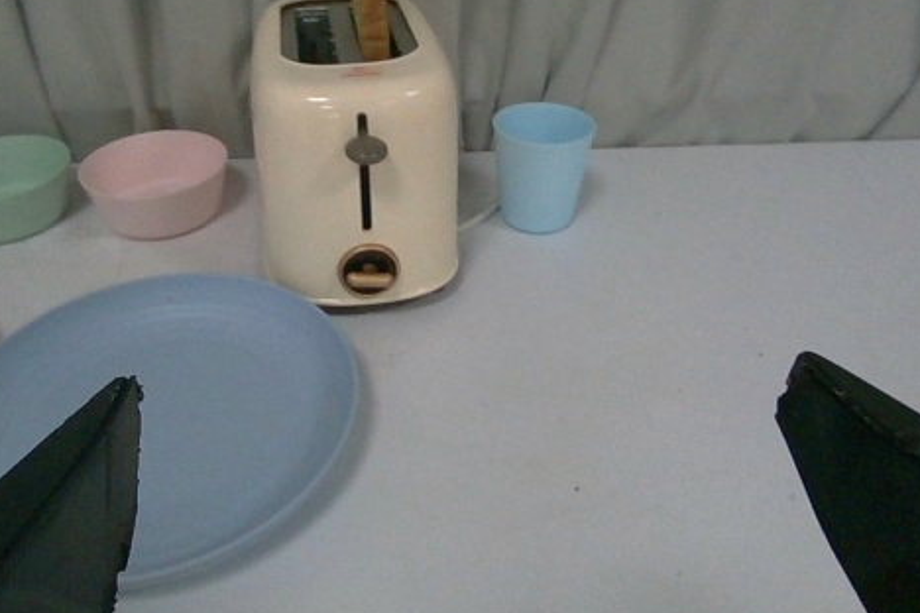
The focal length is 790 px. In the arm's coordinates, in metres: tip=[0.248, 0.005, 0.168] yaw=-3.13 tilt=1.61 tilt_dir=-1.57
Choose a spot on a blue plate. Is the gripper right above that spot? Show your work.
Blue plate: pixel (248, 374)
Spot straight below the gripper: below the picture
Offset right in the picture: about -0.086 m
Offset up in the picture: about 0.297 m
Picture right, in the arm's axes = (cos(yaw), sin(yaw)) = (cos(-3.13), sin(-3.13)) = (-1.000, -0.012)
Picture up, in the arm's axes = (-sin(yaw), cos(yaw)) = (0.012, -1.000)
Move = offset right * picture right + offset up * picture up = -0.086 * (-1.000, -0.012) + 0.297 * (0.012, -1.000) = (0.090, -0.296) m
Target = tip + move = (0.248, 0.005) + (0.090, -0.296) = (0.338, -0.291) m
Length of the move = sqrt(0.090^2 + (-0.296)^2) = 0.309 m
Lined up (within 0.02 m)? 0.309 >= 0.02, so no
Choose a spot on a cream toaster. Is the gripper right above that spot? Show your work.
Cream toaster: pixel (356, 136)
Spot straight below the gripper: below the picture
Offset right in the picture: about -0.015 m
Offset up in the picture: about 0.347 m
Picture right, in the arm's axes = (cos(yaw), sin(yaw)) = (cos(-3.13), sin(-3.13)) = (-1.000, -0.012)
Picture up, in the arm's axes = (-sin(yaw), cos(yaw)) = (0.012, -1.000)
Move = offset right * picture right + offset up * picture up = -0.015 * (-1.000, -0.012) + 0.347 * (0.012, -1.000) = (0.019, -0.347) m
Target = tip + move = (0.248, 0.005) + (0.019, -0.347) = (0.267, -0.342) m
Length of the move = sqrt(0.019^2 + (-0.347)^2) = 0.348 m
Lined up (within 0.02 m)? 0.348 >= 0.02, so no
